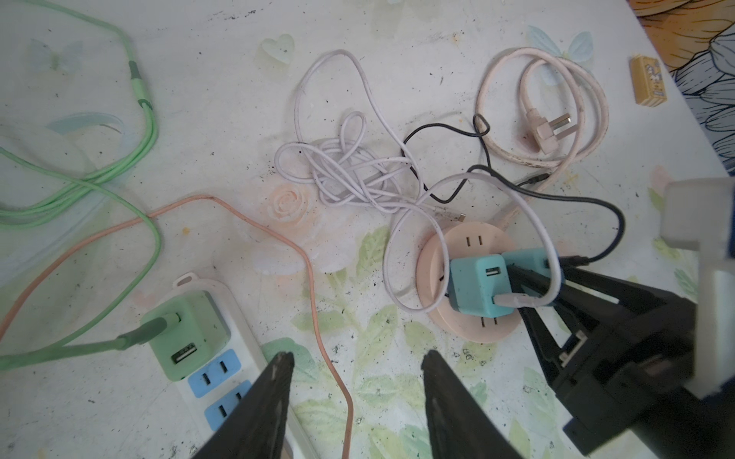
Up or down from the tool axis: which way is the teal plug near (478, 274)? Down.
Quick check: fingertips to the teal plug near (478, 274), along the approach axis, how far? 97 mm.
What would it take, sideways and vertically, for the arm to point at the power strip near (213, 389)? 101 mm left, then 94 mm down.
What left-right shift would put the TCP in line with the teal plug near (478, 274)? 94 mm right.
